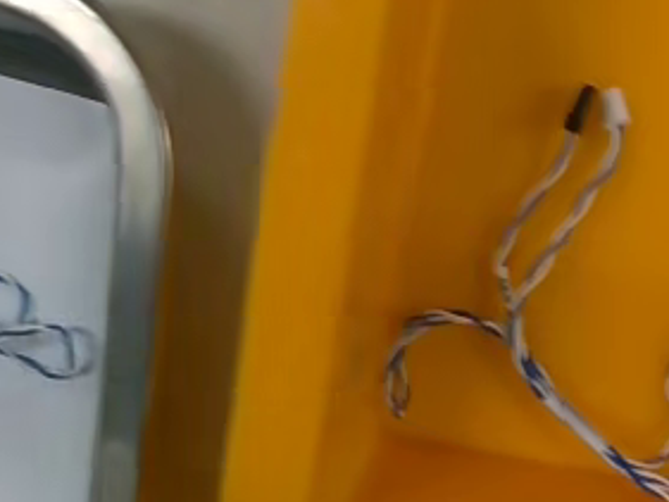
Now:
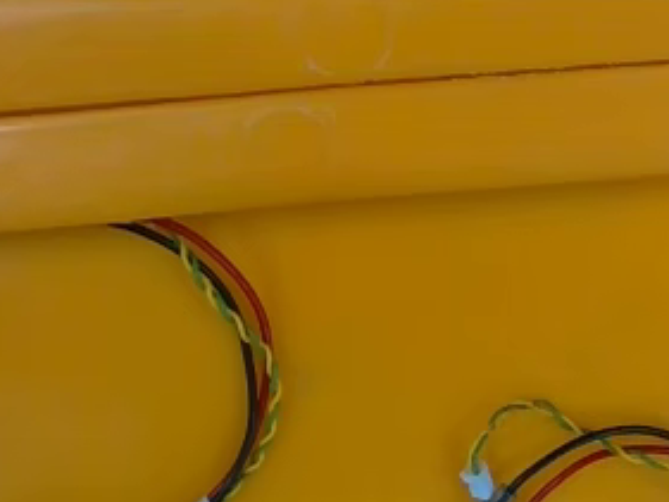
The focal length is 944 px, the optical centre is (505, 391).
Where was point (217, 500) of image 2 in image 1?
out of view
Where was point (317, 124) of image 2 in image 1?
out of view
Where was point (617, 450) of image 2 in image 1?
out of view
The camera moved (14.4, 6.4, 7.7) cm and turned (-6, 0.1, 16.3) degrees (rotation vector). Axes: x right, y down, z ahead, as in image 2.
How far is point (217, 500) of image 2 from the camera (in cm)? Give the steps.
Match in image 1: out of view, so can't triangulate
Estimated depth ≈ 21.2 cm
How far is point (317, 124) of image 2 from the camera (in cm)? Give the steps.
Match in image 1: out of view, so can't triangulate
Estimated depth ≈ 12.5 cm
